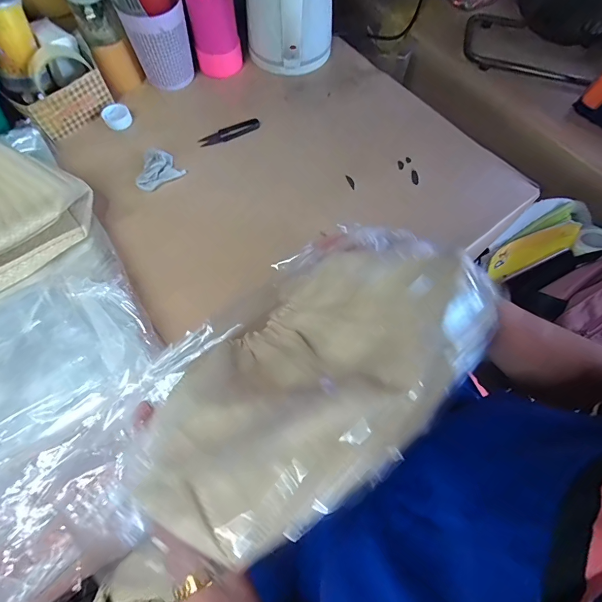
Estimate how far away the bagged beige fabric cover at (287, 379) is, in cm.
32.6
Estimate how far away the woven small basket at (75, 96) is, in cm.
55.0
